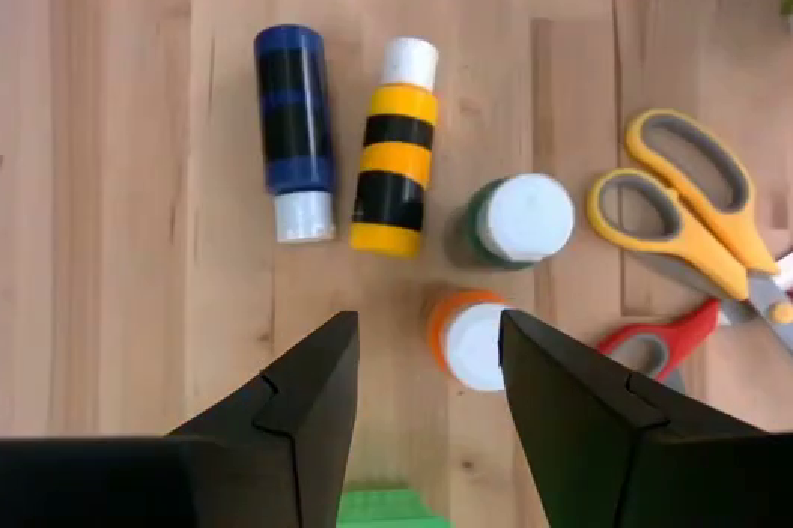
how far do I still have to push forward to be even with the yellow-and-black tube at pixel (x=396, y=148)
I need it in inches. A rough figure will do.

5in

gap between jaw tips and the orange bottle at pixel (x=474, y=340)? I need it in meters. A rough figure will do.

0.04m

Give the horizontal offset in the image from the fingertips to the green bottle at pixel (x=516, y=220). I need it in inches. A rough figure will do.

1in right

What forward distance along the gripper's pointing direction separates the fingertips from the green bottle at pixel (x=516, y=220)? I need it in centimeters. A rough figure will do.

5cm

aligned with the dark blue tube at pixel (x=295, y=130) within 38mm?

no

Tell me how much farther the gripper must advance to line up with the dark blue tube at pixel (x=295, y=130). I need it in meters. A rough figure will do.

0.13m

